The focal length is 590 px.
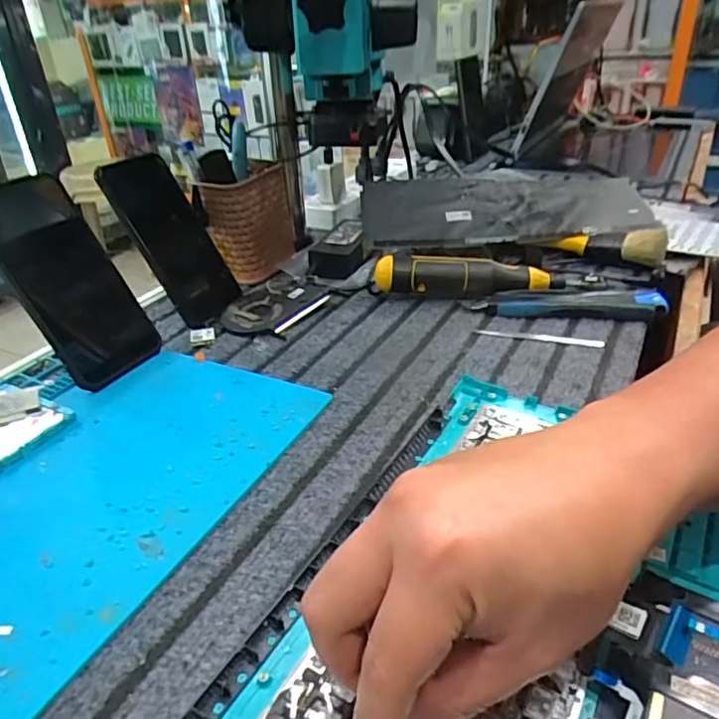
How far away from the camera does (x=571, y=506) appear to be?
205 millimetres

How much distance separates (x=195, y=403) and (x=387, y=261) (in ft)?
0.76

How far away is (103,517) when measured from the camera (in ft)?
1.12

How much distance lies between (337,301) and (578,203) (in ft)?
1.03

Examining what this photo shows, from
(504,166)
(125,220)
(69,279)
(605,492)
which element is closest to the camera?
(605,492)

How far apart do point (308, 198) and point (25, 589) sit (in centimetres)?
56.5

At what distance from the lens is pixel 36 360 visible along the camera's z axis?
496 mm

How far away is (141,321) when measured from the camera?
0.50 metres

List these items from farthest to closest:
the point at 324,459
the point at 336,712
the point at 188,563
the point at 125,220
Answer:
1. the point at 125,220
2. the point at 324,459
3. the point at 188,563
4. the point at 336,712

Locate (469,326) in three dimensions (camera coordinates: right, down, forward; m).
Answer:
(0.098, -0.030, 0.521)

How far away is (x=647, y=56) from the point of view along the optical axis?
1639 millimetres

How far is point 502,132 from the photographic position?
118.2 centimetres

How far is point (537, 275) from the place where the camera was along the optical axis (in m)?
0.55

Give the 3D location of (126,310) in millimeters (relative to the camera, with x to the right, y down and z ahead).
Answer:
(-196, -41, 492)

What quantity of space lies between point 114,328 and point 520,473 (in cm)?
37.8

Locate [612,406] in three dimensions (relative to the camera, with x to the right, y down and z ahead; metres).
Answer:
(0.109, 0.020, 0.252)

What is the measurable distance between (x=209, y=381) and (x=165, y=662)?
22.8cm

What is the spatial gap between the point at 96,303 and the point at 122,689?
307 mm

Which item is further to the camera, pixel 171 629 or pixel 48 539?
pixel 48 539

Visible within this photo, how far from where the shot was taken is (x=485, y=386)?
0.42 m

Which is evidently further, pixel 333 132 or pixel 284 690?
pixel 333 132

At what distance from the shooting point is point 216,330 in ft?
1.76

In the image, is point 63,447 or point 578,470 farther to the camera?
point 63,447
